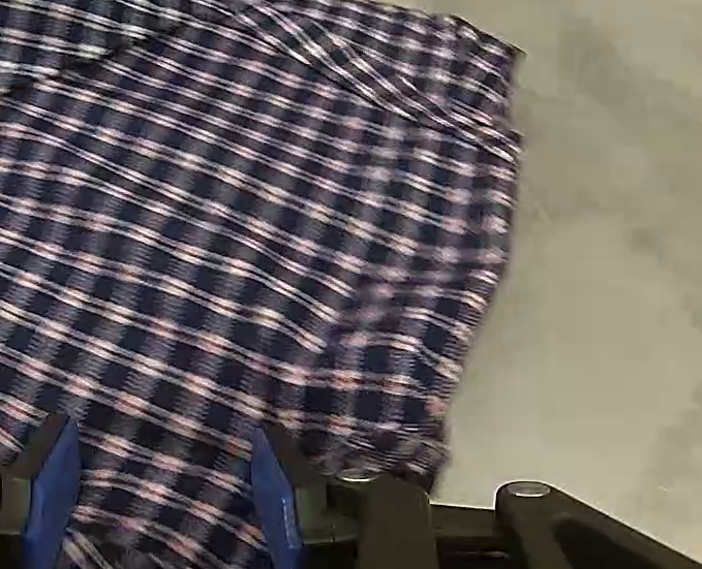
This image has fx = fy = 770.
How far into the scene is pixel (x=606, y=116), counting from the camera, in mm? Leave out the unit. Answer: 312
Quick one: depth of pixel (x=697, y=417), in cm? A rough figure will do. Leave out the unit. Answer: 23
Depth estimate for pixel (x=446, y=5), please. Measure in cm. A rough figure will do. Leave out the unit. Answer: 34
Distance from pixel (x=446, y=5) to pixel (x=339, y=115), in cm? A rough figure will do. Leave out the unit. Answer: 11
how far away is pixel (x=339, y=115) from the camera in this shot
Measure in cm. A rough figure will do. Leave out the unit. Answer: 27
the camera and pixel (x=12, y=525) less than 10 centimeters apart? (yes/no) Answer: Yes.
